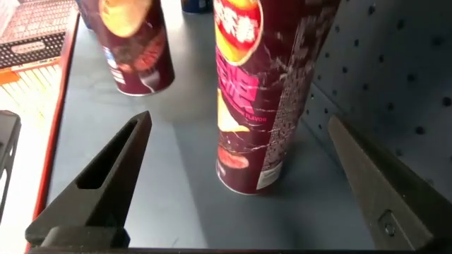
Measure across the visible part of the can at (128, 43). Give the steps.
Actual size ≈ 5.7 cm
Endpoints: (104, 49), (166, 36)
Size in the image = √((166 - 104)² + (49 - 36)²) = 63 px
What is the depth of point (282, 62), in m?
0.116
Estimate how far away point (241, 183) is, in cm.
21.1
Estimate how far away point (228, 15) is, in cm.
11.1
